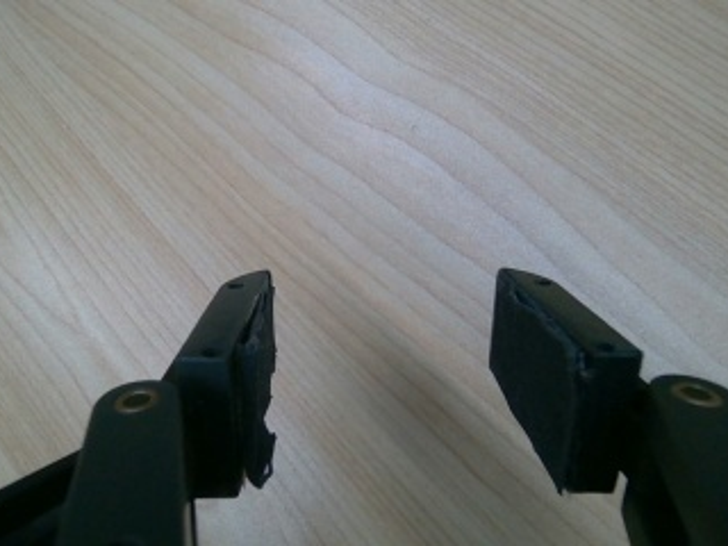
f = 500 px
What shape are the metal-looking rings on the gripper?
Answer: They are round.
How far is the surface at (1, 185) from me, looking through this camera? Tell me briefly.
Answer: Roughly 6.3 in.
Give me the depth of the pale wooden table near (340, 137). Tell me briefly.
Answer: 6.3 in.
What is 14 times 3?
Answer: 42
what is distance between the pale wooden table near (340, 137) and the surface at (506, 214)
Tell me briefly.
Answer: approx 2.3 in
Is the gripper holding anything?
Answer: No, there is nothing between its jaws.
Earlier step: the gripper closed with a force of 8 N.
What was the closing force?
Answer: The closing force was 8 N.
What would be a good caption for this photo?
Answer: An open black gripper hovers over a bare wood-grain surface.
